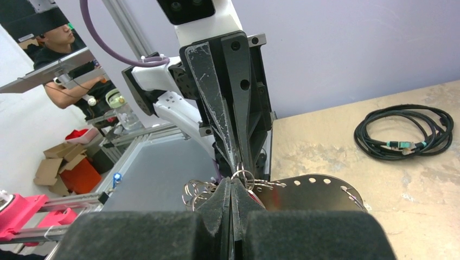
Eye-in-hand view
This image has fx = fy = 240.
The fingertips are 307 mm off the table.
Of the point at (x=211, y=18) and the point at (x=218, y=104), the point at (x=211, y=18) is higher.
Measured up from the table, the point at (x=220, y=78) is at 340 mm.
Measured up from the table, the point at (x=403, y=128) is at 0 mm.
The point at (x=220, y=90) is 332 mm above the table.
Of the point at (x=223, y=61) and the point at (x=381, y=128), the point at (x=381, y=128) is lower.
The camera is 407 mm above the table.
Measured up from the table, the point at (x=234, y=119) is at 311 mm.
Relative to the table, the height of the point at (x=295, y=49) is 184 mm.
